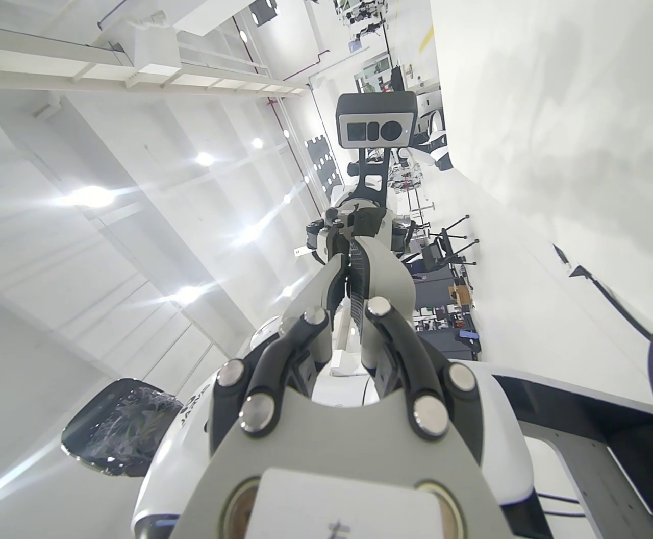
**how far away is the point at (376, 258) from the camera in this shot**
4.1 inches.

**Out of the point at (309, 360) and the point at (120, 28), which is closer in?**
The point at (309, 360).

**What's the as-the-crow-flies distance from the point at (309, 360) to the point at (181, 482)?**
18.3 inches.

**So is the point at (307, 367) further from the camera than 2 inches, would you say?**
Yes.

**How far is the point at (96, 266) located from the point at (307, 367)?**
216.9 inches.

**which is nearer, the point at (119, 460) or the point at (181, 482)**
The point at (181, 482).

**Quick one: depth of the point at (96, 266)?**
147.6 inches.

